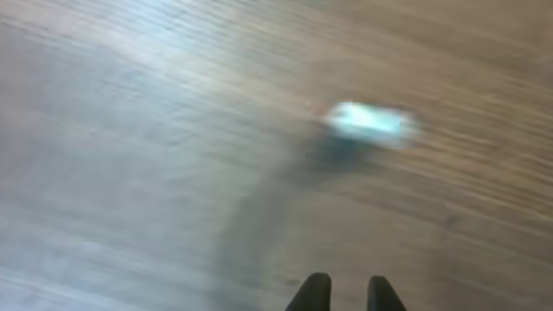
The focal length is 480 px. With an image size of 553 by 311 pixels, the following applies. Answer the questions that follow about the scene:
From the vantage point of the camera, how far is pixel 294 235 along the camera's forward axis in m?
0.195

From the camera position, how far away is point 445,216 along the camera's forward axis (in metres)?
0.184

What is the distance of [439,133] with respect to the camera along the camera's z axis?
0.602 feet

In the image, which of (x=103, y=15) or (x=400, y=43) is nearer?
(x=400, y=43)

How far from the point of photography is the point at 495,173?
7.07 inches

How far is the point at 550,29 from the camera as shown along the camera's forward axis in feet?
0.572

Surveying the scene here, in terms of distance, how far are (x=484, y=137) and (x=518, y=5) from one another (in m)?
0.056

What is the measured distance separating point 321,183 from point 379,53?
58mm

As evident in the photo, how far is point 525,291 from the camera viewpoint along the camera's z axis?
178mm

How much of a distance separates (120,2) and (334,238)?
0.132m

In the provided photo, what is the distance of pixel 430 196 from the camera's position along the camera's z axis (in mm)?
185

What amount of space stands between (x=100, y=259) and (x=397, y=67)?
14.4 cm

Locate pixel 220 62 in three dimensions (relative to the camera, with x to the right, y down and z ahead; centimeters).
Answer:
(-2.2, -3.9, 19.9)

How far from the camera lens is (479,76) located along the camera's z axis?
0.180 meters

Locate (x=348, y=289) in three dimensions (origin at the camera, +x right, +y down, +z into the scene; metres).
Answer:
(0.029, 0.054, 0.191)

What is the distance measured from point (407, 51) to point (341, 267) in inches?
3.60

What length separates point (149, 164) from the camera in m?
0.205

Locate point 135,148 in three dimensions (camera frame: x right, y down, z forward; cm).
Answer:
(-5.7, -0.3, 20.6)

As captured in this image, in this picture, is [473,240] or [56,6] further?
[56,6]

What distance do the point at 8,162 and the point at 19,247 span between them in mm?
35

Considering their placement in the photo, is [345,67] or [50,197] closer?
[345,67]
